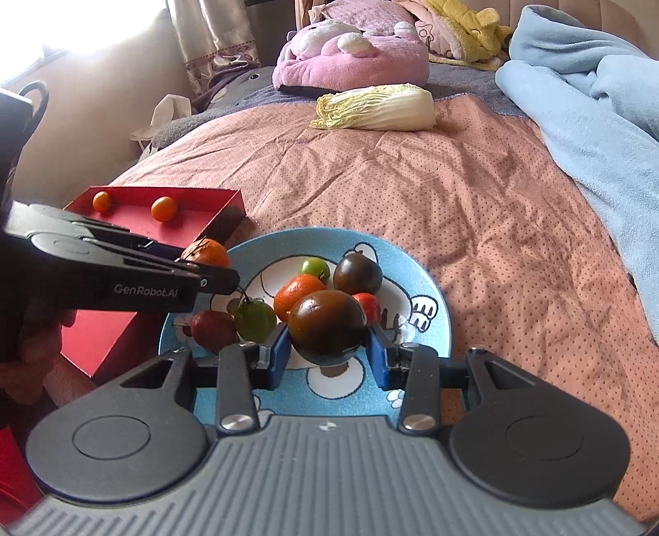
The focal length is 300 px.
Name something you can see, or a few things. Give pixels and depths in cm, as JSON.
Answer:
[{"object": "dark brown-green tomato", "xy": [326, 322], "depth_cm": 12.5}, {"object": "plate", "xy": [428, 297], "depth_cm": 21.0}]

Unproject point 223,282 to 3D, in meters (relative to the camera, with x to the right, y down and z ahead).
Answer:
(-0.067, 0.015, 0.187)

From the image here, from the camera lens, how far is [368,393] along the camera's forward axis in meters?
0.18

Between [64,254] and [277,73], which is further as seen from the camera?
[277,73]

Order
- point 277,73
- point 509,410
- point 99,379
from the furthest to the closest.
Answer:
1. point 277,73
2. point 99,379
3. point 509,410

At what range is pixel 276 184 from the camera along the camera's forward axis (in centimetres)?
36.8

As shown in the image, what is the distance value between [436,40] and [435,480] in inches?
49.27

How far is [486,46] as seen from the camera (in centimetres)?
81.9

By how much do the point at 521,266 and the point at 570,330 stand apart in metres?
0.07

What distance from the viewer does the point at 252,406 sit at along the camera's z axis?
6.3 centimetres

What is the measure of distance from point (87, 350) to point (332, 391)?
0.23 metres

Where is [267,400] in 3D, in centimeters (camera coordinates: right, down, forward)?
(-4.1, 9.3, 18.5)

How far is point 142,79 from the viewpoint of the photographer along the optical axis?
1.12m

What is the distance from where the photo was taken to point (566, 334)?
0.17m

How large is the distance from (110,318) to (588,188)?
0.52m

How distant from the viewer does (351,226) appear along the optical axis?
0.976ft

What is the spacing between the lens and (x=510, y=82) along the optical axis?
0.50 m
